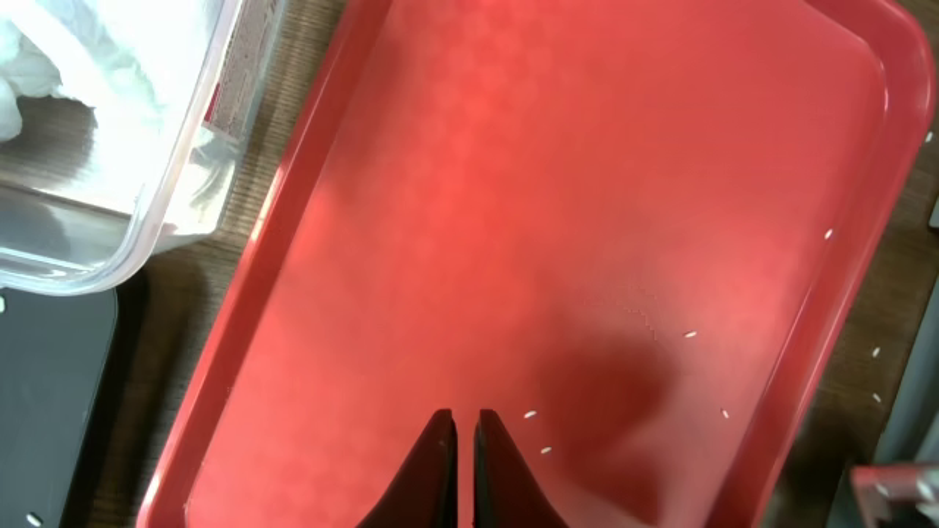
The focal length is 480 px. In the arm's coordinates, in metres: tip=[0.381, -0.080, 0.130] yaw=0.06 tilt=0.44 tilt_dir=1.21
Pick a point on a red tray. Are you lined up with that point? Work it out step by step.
Red tray: pixel (605, 169)
Spot straight below the gripper: (414, 318)
Offset right in the image ≈ 0.097 m
Offset up in the image ≈ 0.075 m
Image right, in the arm's axes = (cos(yaw), sin(yaw)) = (cos(0.06), sin(0.06)) = (0.998, 0.060)
Image up, in the arm's axes = (-sin(yaw), cos(yaw)) = (-0.060, 0.998)
Move = offset right · image right + offset up · image up = 0.097 · (0.998, 0.060) + 0.075 · (-0.060, 0.998) = (0.092, 0.081) m
New position = tip + move = (0.381, -0.080) + (0.092, 0.081) = (0.473, 0.001) m
Distance to move = √(0.092² + 0.081²) = 0.123 m
Lined up (within 0.02 m)? 0.123 ≥ 0.02, so no
